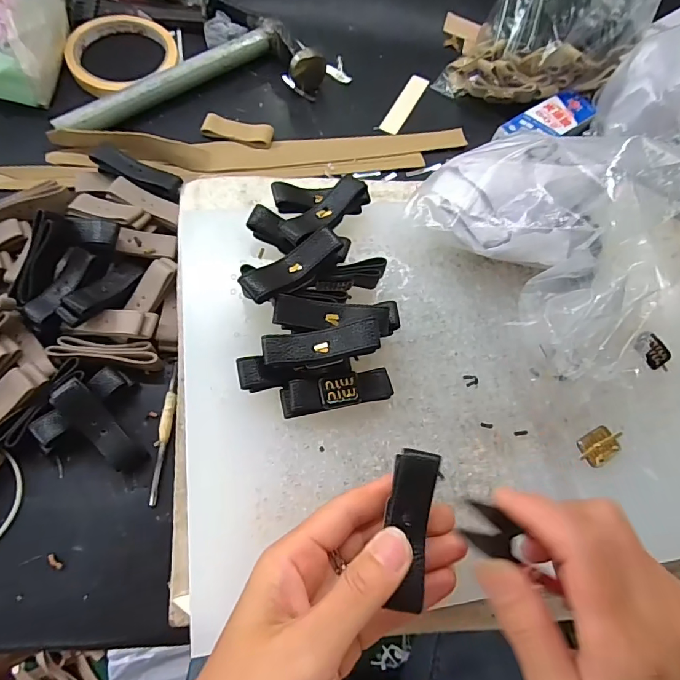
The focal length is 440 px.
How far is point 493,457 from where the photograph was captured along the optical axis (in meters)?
0.265

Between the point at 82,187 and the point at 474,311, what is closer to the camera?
the point at 474,311

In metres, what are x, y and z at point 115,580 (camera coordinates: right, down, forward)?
(-0.130, 0.139, 0.255)

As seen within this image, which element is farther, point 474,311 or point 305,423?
point 474,311

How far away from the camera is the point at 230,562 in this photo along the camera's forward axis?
0.740 feet

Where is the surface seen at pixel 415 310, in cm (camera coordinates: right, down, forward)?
(5.1, -2.0, 29.5)

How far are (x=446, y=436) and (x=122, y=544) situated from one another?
0.203 meters

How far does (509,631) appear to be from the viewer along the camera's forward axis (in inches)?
6.96

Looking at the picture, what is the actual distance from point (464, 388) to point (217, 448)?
0.153 m

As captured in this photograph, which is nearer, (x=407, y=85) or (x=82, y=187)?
(x=82, y=187)

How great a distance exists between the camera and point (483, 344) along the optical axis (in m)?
0.292

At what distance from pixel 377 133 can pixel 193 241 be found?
0.724 feet

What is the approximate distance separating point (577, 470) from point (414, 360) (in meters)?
0.117

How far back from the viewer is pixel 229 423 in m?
0.252

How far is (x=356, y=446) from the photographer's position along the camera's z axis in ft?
0.846

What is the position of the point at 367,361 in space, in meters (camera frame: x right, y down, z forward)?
(0.017, 0.013, 0.276)

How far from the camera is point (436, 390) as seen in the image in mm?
277

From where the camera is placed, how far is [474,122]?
0.423m

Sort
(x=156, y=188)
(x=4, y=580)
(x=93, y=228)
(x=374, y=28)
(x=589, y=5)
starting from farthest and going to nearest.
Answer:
1. (x=374, y=28)
2. (x=589, y=5)
3. (x=156, y=188)
4. (x=93, y=228)
5. (x=4, y=580)

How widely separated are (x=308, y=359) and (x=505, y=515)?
12.3cm

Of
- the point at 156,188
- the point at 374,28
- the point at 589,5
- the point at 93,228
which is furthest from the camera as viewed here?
the point at 374,28

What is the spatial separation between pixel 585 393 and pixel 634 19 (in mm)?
367

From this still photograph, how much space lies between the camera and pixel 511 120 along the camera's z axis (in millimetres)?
407
